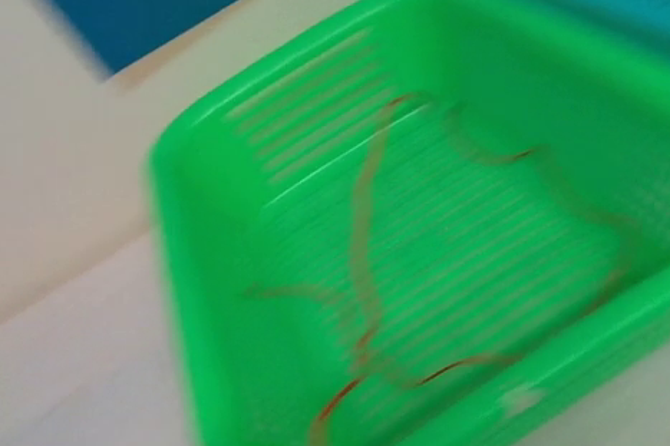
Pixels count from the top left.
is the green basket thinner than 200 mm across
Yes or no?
No
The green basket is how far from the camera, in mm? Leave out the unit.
353
